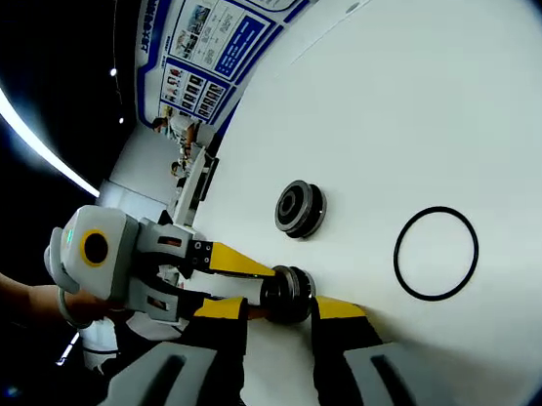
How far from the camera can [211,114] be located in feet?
10.78

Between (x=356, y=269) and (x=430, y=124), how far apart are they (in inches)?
3.75

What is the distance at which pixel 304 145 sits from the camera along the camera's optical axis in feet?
0.67

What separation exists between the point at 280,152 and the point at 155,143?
4817 mm

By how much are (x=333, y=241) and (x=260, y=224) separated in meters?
0.11

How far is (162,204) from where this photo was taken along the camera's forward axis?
410.8 cm

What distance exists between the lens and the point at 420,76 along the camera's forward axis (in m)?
0.10

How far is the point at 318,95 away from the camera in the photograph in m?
0.22

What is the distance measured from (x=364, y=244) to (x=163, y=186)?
4.71 metres

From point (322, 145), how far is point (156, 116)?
450.8cm

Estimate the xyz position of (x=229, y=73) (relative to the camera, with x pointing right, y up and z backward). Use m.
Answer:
(-0.580, 1.730, -2.345)

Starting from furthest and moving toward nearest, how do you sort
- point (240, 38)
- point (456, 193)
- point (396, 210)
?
1. point (240, 38)
2. point (396, 210)
3. point (456, 193)

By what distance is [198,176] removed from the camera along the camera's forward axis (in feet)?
6.74

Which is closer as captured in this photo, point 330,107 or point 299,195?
point 299,195

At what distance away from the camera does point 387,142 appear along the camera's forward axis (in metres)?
0.11

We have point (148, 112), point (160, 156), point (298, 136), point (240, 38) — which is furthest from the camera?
point (160, 156)

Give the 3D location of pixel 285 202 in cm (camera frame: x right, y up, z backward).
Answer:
(1.1, 0.0, -15.9)

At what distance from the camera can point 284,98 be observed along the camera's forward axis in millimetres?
326

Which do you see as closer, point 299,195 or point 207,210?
point 299,195

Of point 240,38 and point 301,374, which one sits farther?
point 240,38

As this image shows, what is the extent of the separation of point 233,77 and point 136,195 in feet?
10.74

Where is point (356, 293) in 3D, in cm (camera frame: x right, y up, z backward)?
(4.6, -4.9, -9.7)

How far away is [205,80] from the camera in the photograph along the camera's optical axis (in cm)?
251.0
